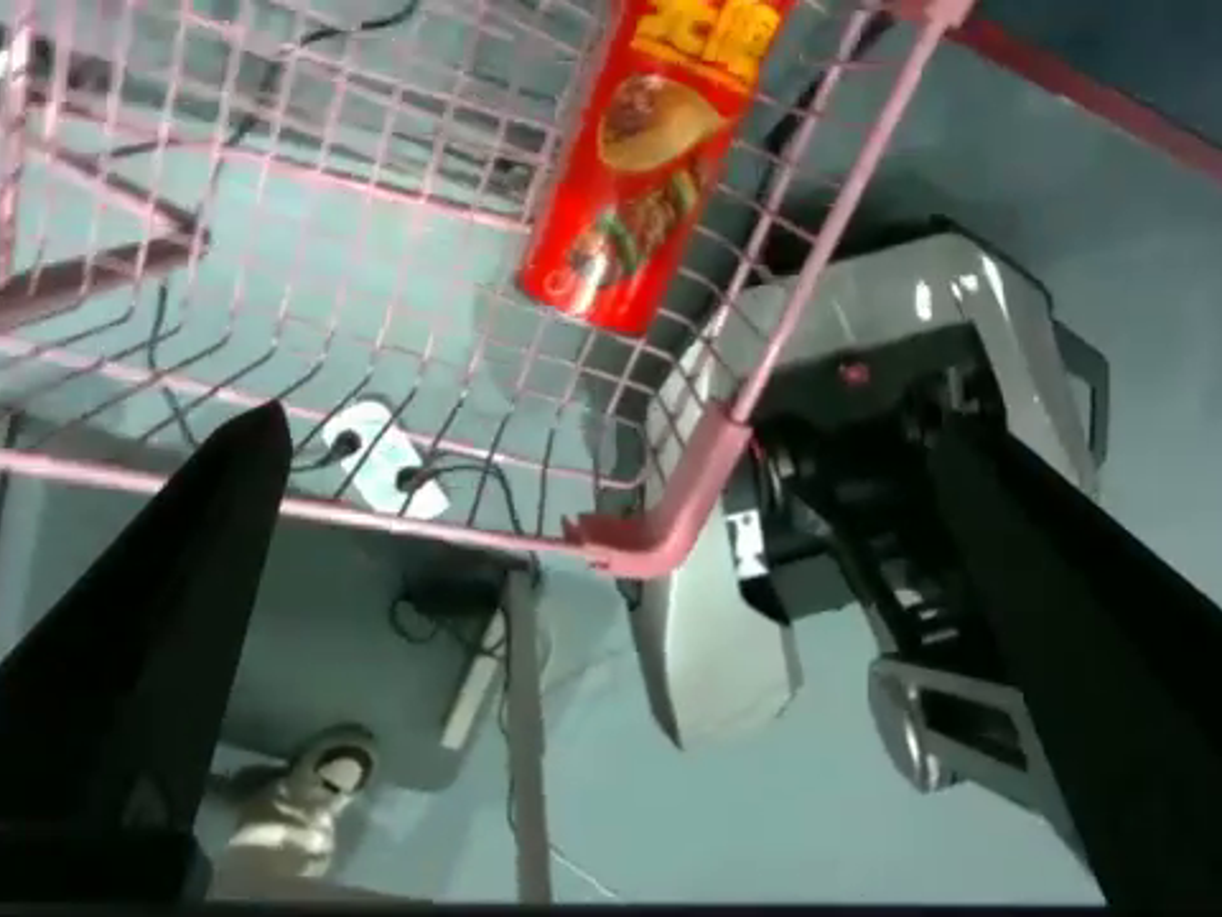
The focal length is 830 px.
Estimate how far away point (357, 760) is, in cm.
126.4
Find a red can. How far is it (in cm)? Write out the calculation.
Location: (675, 80)
Endpoints: (578, 114), (719, 173)
Apparent size = √((719 - 578)² + (173 - 114)²) = 153 px
Real size ≈ 6.2 cm
Distance from the camera = focal length · real size / apparent size = 830 · 6.2 / 153 = 33.6 cm
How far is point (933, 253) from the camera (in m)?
0.828
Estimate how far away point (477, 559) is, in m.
1.142
